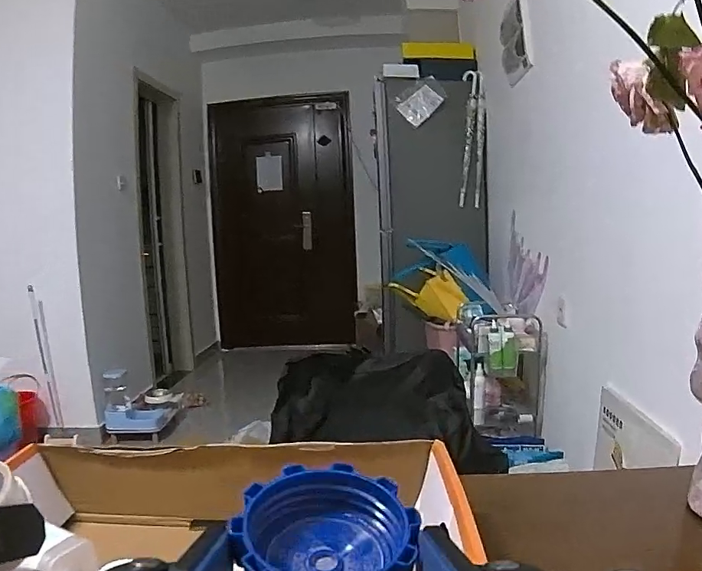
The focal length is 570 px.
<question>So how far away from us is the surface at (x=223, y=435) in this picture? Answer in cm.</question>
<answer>266.3 centimeters, roughly.</answer>
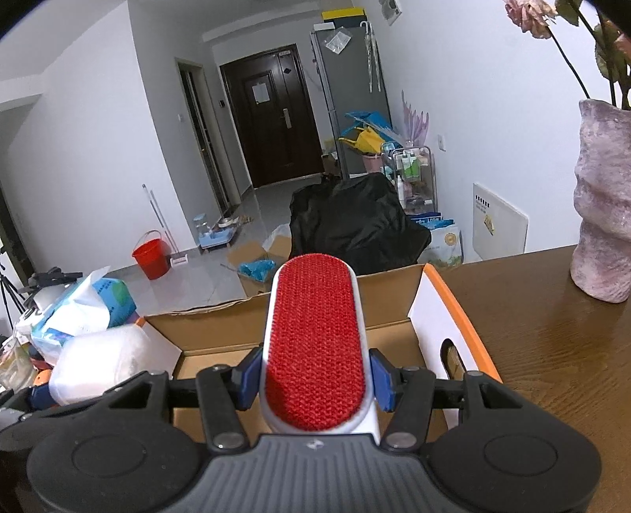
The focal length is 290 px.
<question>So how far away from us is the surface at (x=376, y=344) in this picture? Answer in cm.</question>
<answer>29.3 centimeters, roughly.</answer>
